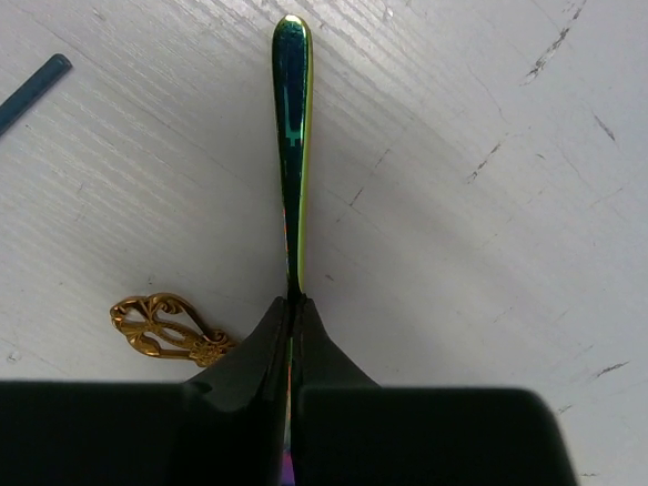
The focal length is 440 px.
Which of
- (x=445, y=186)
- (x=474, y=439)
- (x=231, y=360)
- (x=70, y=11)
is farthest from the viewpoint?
(x=445, y=186)

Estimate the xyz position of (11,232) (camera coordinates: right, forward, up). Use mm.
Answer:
(-97, 131, 3)

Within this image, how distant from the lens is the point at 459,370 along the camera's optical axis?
0.168 meters

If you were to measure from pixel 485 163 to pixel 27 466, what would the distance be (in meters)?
0.137

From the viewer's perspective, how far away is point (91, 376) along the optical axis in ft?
0.502

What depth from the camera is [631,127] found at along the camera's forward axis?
5.46 inches

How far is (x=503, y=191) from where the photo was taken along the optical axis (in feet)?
0.467

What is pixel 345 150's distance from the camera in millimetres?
132

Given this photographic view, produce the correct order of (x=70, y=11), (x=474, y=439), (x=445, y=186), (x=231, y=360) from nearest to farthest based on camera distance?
(x=474, y=439) < (x=231, y=360) < (x=70, y=11) < (x=445, y=186)

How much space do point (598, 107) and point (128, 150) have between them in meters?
0.142

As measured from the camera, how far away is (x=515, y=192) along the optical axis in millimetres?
143

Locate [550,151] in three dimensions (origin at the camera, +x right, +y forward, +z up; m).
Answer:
(0.071, 0.139, 0.029)

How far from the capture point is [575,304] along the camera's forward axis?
6.37 inches

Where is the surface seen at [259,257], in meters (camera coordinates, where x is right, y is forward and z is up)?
(-0.021, 0.142, -0.005)

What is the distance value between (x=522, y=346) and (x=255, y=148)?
0.124 meters

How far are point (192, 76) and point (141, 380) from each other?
0.107 m

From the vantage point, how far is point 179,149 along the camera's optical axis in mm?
127

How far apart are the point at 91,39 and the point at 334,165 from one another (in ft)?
0.243

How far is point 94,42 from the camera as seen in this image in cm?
11.5

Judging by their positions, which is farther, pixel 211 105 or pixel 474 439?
pixel 211 105

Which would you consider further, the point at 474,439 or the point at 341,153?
the point at 341,153

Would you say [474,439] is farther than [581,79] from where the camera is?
No

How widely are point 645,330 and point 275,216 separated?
150mm
